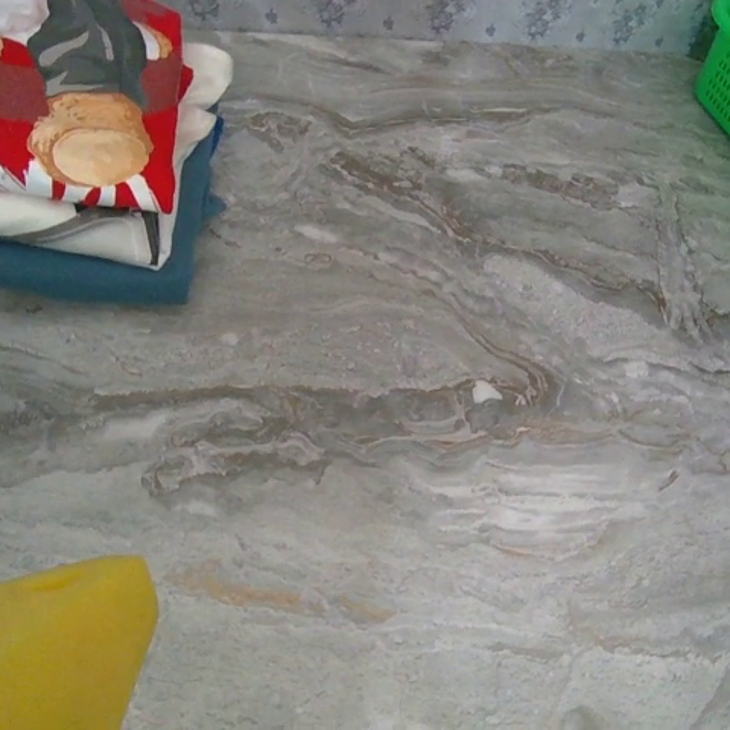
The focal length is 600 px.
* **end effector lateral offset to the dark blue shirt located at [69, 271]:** 0.225 m left
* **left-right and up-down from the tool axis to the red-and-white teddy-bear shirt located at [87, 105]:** 0.208 m left / 0.061 m up
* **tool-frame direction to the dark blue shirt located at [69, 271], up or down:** down
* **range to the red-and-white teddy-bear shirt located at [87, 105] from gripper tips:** 0.368 m
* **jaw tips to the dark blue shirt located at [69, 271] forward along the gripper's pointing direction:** 0.268 m
